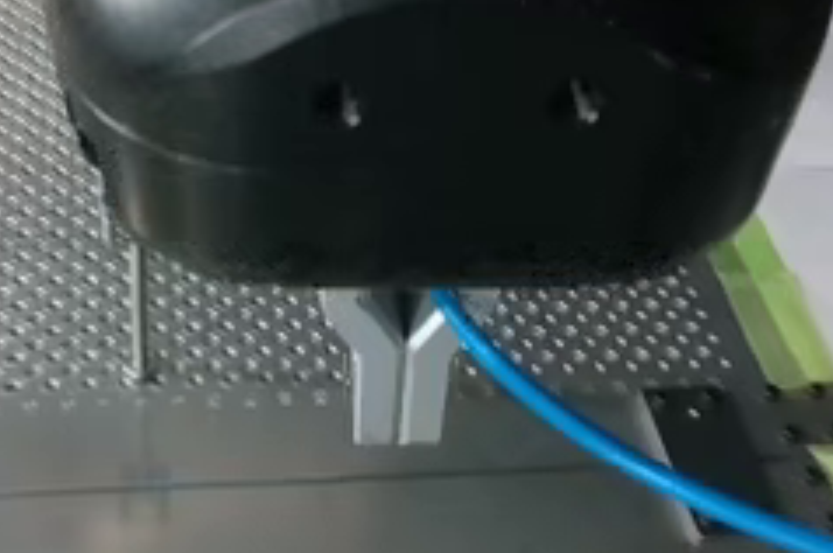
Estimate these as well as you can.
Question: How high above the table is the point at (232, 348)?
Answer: 0.0 centimeters

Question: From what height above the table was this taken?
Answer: 47.2 centimeters

